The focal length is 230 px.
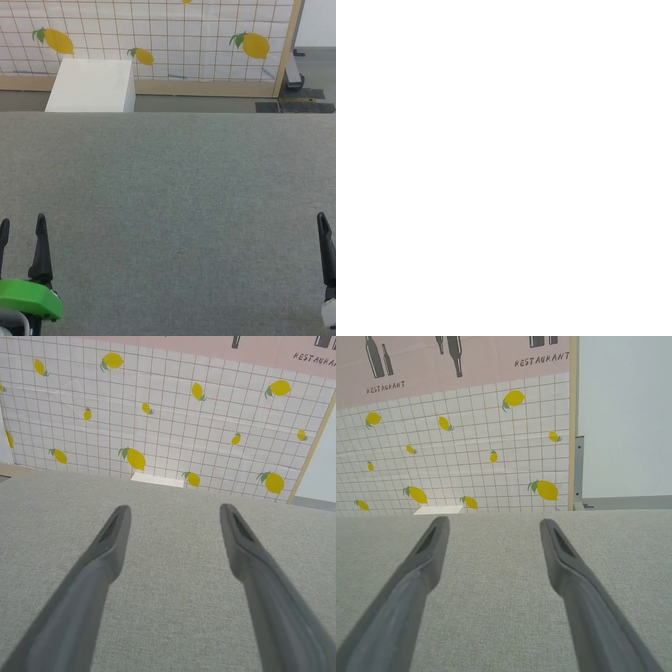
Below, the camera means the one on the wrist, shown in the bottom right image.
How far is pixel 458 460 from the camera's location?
94.0 cm

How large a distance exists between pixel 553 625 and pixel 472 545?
17.4cm

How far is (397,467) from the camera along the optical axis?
1.00 metres

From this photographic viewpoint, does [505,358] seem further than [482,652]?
Yes

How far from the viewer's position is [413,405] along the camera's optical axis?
86.9 centimetres

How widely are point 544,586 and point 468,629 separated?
98 millimetres

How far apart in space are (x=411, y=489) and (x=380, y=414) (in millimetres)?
340

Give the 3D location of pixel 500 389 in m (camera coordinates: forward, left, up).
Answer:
(0.802, 0.012, 0.398)

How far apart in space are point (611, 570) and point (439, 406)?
2.678 feet

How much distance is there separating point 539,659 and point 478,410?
31.90 inches

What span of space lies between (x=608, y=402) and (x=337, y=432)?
1156mm

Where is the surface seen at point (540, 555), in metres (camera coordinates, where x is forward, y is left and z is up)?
(0.324, -0.050, -0.071)

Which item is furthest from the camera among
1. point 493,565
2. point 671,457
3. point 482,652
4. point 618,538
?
point 671,457

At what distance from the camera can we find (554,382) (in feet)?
2.52

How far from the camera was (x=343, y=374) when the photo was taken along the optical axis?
84.7cm

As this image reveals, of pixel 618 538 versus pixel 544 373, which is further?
pixel 544 373

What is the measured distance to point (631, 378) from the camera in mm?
876

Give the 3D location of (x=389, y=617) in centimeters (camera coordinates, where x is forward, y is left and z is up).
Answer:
(6.3, 3.2, -3.2)

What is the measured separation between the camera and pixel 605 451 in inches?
39.45

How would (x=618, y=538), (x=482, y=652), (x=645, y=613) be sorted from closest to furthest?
1. (x=482, y=652)
2. (x=645, y=613)
3. (x=618, y=538)

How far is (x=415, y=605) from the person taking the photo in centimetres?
7.1

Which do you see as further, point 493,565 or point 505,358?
point 505,358

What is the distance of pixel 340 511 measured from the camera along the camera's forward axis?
117.7 centimetres
